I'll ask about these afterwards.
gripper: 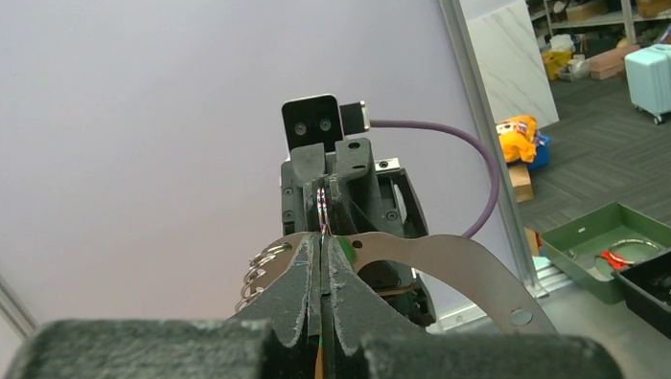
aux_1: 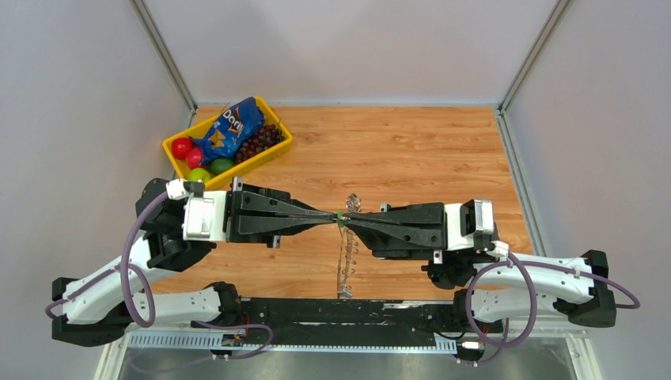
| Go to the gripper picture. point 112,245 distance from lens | 80.9 cm |
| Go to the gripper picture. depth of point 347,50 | 72.1 cm |
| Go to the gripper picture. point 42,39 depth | 68.3 cm |
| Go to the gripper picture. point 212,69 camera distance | 71.7 cm |
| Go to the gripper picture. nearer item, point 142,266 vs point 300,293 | point 300,293 |
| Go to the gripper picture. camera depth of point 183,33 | 69.5 cm |
